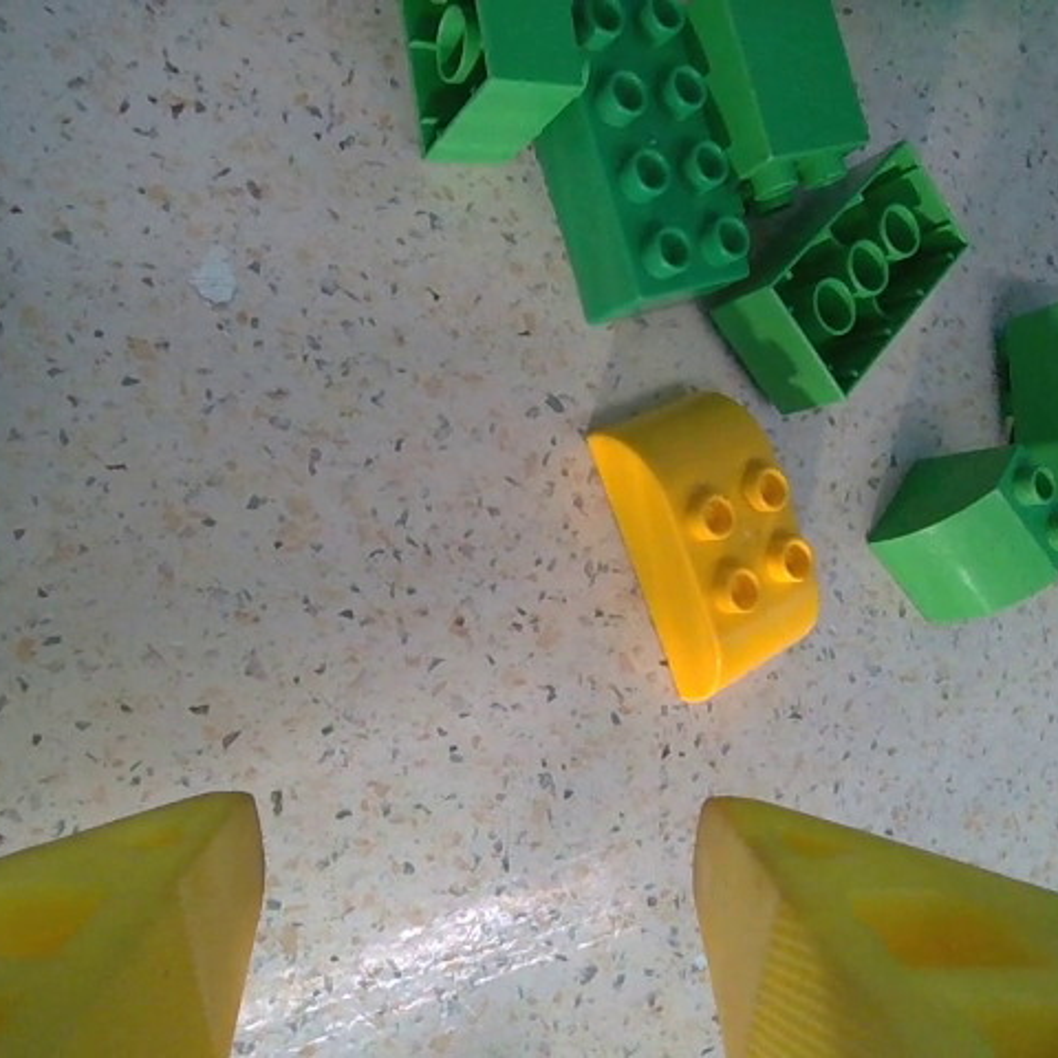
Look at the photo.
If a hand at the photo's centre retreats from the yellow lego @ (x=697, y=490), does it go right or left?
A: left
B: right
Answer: A
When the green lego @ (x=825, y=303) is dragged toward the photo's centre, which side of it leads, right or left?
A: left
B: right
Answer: A
